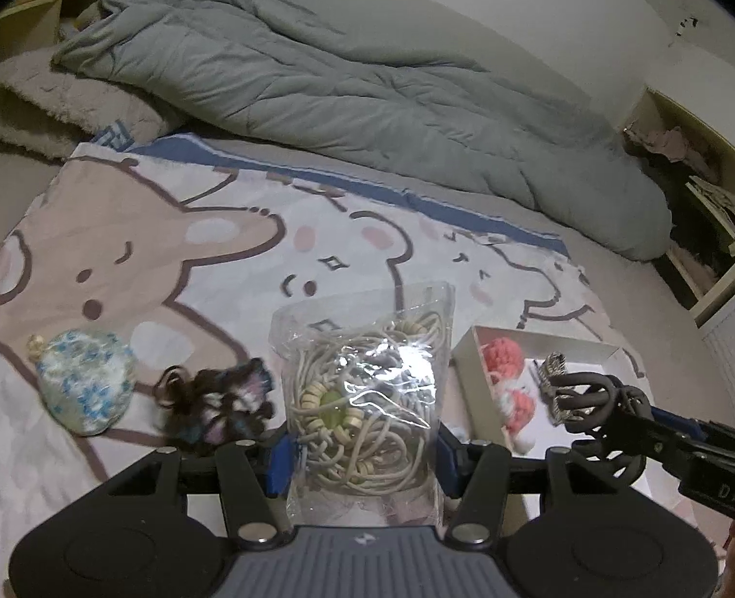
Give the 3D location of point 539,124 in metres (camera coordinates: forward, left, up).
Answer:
(0.945, -0.533, 0.562)

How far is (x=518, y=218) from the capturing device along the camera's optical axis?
776 mm

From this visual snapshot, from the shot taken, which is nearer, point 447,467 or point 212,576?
point 212,576

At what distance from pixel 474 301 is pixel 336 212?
9.06 inches

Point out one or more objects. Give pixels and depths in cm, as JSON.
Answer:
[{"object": "bedspread", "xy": [123, 242], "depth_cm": 35.0}, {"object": "cartoon bear blanket", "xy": [181, 242], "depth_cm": 38.1}, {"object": "rumpled grey-green duvet", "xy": [355, 96], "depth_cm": 67.8}]

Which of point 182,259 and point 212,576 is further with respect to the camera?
point 182,259

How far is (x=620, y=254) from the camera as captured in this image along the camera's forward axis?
949 mm

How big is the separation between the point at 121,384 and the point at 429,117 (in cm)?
77.8

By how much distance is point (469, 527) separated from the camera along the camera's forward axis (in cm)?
5.7

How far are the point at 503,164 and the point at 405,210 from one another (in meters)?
0.385

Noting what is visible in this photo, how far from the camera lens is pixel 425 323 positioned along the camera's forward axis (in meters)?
0.143

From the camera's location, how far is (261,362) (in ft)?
0.868

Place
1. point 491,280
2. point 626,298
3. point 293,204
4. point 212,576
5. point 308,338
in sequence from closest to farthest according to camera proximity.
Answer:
point 212,576 < point 308,338 < point 293,204 < point 491,280 < point 626,298

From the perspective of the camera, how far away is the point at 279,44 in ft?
2.117

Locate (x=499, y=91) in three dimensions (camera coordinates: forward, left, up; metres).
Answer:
(0.915, -0.396, 0.644)

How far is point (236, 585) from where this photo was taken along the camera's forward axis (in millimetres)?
40

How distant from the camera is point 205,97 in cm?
51.5

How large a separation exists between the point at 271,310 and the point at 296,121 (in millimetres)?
432
